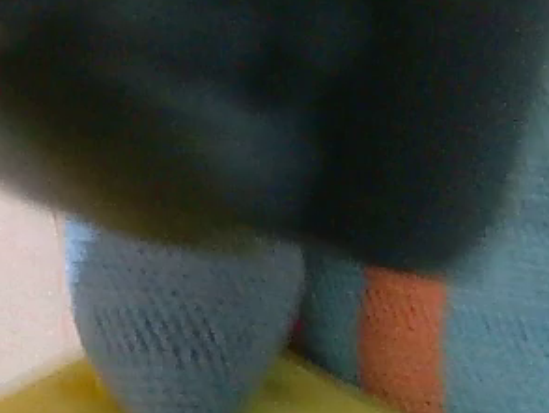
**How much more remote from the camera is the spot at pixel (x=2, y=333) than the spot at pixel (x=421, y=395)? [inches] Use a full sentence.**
Along the optical axis, the spot at pixel (x=2, y=333) lies beyond the spot at pixel (x=421, y=395) by 0.9 in.

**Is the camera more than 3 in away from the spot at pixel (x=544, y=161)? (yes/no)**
Yes

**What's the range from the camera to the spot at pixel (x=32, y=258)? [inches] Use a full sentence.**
Looking through the camera, the spot at pixel (x=32, y=258) is about 4.7 in away.

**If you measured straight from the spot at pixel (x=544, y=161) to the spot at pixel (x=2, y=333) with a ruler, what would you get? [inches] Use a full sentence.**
The segment joining the spot at pixel (x=544, y=161) and the spot at pixel (x=2, y=333) has a length of 3.4 in.

